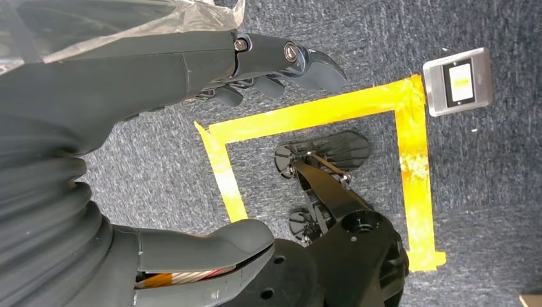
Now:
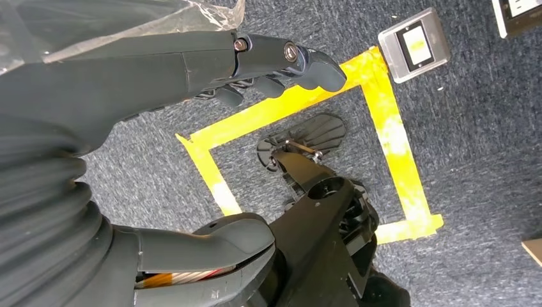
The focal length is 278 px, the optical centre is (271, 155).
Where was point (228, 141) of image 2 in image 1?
[247, 139]
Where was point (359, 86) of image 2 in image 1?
[392, 111]
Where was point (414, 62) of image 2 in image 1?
[454, 99]
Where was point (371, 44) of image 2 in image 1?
[414, 72]
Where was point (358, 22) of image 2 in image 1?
[407, 47]
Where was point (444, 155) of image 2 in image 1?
[462, 196]
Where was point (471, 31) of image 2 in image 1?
[519, 79]
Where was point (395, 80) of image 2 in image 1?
[431, 113]
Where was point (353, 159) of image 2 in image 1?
[369, 182]
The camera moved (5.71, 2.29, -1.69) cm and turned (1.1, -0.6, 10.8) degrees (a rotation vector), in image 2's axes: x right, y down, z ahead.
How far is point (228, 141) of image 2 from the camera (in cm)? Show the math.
Same point in image 1: (247, 139)
Lens distortion: small
Without the rotation = (247, 139) rotated by (-1.1, 0.6, -10.8) degrees = (248, 149)
Parallax in x = 248 - 228 = 20 px
Pixels from centre = 248 - 271 = -23 px
Depth = (focal length · move right - pixels from centre · move ahead) / parallax = (278 · 5.71 - (-23) · (-1.69)) / 20 = (1587.38 - 38.87) / 20 = 1548.51 / 20 = 77.4 cm
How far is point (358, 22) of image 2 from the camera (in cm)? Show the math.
Same point in image 1: (407, 47)
Lens distortion: small
Without the rotation = (407, 47) rotated by (-1.1, 0.6, -10.8) degrees = (387, 29)
Parallax in x = 387 - 358 = 29 px
Pixels from centre = 387 - 271 = 116 px
Depth = (focal length · move right - pixels from centre · move ahead) / parallax = (278 · 5.71 - 116 · (-1.69)) / 29 = (1587.38 - (-196.04)) / 29 = 1783.42 / 29 = 61.5 cm
